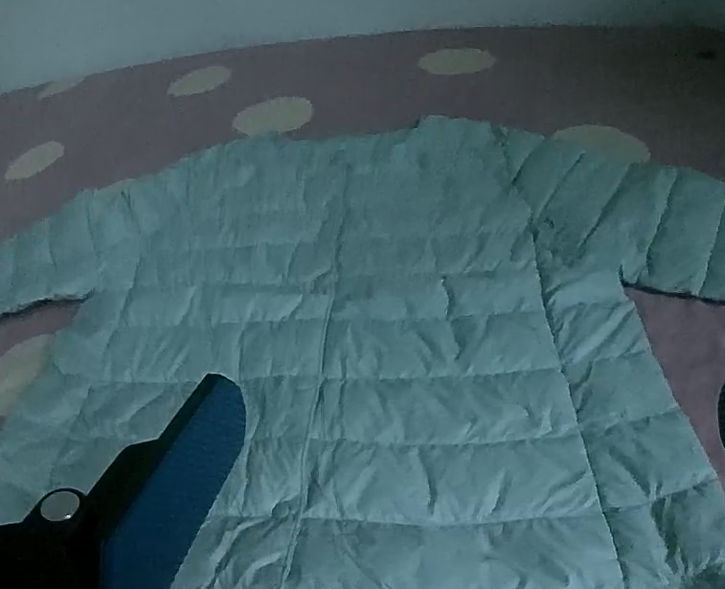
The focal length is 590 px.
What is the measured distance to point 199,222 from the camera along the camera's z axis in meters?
0.55

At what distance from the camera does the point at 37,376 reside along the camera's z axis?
1.500 feet

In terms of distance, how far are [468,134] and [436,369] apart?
31.1 centimetres

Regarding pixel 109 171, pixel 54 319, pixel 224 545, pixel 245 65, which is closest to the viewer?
pixel 224 545

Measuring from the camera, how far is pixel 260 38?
37.25 inches

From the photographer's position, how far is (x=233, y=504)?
32.5cm

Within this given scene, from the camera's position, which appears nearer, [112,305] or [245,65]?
[112,305]

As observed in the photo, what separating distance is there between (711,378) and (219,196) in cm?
46.5

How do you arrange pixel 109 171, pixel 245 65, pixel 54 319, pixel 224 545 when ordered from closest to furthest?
pixel 224 545 < pixel 54 319 < pixel 109 171 < pixel 245 65

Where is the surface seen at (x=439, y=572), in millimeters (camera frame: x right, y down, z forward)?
(31, 137, 267)

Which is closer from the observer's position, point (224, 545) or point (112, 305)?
point (224, 545)

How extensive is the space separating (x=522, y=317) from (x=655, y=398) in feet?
0.36

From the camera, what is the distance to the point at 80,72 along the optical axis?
103.0cm

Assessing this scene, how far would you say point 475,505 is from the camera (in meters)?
0.29

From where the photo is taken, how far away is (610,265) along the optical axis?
419 mm

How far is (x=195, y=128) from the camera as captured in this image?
0.76 meters

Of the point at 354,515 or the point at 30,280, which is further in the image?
the point at 30,280

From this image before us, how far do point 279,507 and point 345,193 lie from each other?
312 millimetres

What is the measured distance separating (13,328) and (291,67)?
0.57 m

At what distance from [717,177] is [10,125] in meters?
1.11

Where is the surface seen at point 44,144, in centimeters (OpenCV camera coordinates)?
(-51.7, -21.4, 82.5)

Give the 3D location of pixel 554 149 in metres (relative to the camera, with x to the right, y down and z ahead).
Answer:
(0.185, -0.140, 0.544)

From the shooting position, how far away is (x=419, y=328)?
40.2cm
